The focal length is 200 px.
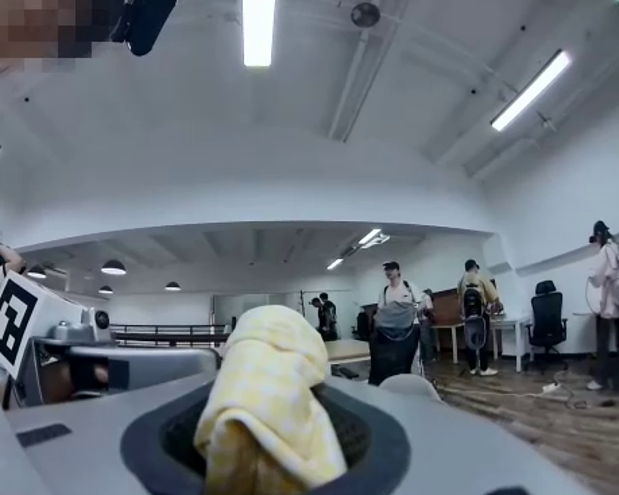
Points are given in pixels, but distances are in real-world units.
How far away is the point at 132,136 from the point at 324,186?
2.507m

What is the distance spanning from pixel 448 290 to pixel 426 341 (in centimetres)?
107.9

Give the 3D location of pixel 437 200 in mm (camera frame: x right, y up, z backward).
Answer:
(1716, 654, -2585)

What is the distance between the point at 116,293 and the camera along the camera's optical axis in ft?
12.161

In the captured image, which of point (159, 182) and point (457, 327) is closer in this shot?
point (159, 182)

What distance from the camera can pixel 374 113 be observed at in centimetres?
224.4

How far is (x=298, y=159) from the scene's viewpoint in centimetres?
227.8

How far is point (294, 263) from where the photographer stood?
4942mm

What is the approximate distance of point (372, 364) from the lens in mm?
1268

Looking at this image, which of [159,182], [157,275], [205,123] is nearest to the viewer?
[159,182]

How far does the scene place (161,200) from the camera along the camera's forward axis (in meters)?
1.770

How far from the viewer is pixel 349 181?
2.333 metres

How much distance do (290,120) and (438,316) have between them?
4.308m

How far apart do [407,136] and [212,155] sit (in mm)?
2494

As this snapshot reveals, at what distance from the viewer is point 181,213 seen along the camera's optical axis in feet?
5.818

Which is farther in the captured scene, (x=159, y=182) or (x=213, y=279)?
(x=213, y=279)

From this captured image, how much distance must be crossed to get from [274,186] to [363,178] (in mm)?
1051

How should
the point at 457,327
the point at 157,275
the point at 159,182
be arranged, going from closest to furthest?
1. the point at 159,182
2. the point at 457,327
3. the point at 157,275

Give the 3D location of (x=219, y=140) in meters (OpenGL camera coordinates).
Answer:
(-1.003, 1.273, -2.128)

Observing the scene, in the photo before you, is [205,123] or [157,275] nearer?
[205,123]

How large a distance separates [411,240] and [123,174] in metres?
5.571

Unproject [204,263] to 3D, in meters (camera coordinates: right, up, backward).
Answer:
(-2.535, -0.353, -4.511)

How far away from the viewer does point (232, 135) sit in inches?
86.03
